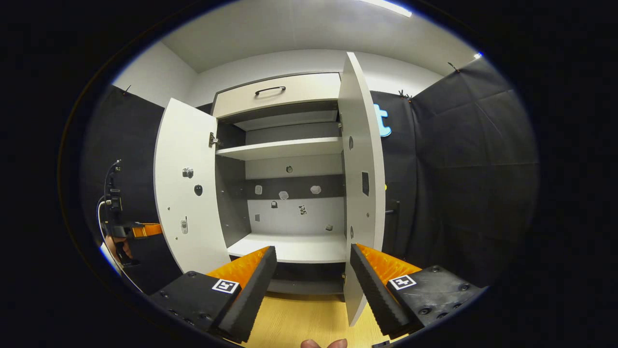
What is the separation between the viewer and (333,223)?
60.8 centimetres

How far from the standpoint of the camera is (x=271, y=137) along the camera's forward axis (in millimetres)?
583

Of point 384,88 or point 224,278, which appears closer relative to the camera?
point 224,278

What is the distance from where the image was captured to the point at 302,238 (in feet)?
1.940

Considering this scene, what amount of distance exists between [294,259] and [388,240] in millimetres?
497

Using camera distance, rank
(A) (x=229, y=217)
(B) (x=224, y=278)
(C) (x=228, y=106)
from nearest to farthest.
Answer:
(B) (x=224, y=278)
(C) (x=228, y=106)
(A) (x=229, y=217)

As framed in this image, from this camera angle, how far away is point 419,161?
56.0cm

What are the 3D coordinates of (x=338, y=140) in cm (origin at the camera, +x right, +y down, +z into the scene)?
(7.8, -13.7, 37.5)

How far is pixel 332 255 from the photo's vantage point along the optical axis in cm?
43.6

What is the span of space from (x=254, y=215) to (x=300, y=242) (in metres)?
0.265

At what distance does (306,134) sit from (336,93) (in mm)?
258

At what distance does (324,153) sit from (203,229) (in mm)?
530

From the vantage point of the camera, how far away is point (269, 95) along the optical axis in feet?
1.156

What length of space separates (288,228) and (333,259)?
0.939 feet

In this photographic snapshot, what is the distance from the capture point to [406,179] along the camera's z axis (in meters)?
0.587

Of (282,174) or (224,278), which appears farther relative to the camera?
(282,174)

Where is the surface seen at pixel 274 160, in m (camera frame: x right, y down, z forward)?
(-0.146, -0.118, 0.595)

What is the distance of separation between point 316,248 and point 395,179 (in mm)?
487

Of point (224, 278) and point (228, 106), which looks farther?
point (228, 106)

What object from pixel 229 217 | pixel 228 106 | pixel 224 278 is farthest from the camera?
pixel 229 217

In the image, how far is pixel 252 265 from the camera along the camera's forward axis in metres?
0.093

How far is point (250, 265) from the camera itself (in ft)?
0.303

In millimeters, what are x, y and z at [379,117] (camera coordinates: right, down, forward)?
(331, -364, 551)
